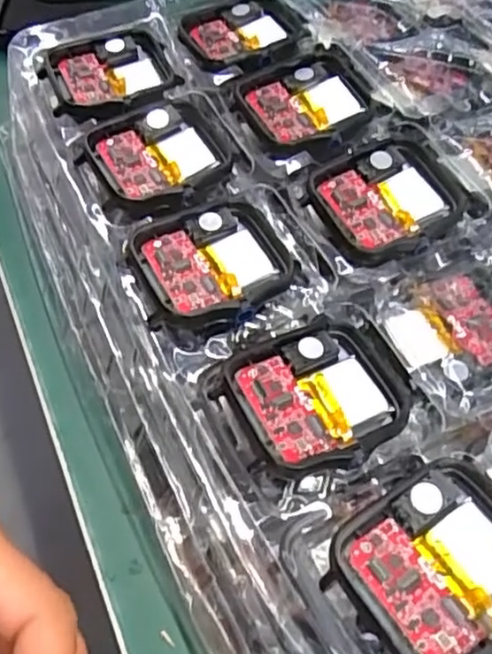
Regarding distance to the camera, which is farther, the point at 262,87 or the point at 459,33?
the point at 459,33

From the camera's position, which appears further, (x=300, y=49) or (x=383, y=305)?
(x=300, y=49)

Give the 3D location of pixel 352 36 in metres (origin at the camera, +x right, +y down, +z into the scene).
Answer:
(0.043, -0.117, 0.257)

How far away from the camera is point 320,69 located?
9.28 inches

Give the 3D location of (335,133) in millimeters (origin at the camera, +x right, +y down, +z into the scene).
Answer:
(31, -67, 221)

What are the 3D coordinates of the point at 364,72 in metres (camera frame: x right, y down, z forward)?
(0.044, -0.095, 0.238)

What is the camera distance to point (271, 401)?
169 mm

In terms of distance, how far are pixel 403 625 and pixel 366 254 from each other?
102mm

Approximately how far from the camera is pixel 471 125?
0.768 feet

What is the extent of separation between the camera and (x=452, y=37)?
0.262 metres

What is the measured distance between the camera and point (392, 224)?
202mm

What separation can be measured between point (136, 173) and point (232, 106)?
49 millimetres

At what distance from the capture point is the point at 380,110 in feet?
0.744

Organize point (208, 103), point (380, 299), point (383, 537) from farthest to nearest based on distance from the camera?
point (208, 103)
point (380, 299)
point (383, 537)

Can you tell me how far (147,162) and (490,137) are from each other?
0.408 feet

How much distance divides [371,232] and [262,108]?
0.217ft

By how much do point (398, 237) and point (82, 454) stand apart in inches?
5.30

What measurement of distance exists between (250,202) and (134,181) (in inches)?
1.51

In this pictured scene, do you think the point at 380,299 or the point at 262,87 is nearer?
the point at 380,299

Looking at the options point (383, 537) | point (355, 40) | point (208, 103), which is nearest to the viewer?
point (383, 537)

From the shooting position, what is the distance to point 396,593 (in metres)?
0.145

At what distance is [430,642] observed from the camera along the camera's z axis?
139 mm

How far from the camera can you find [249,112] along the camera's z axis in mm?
229
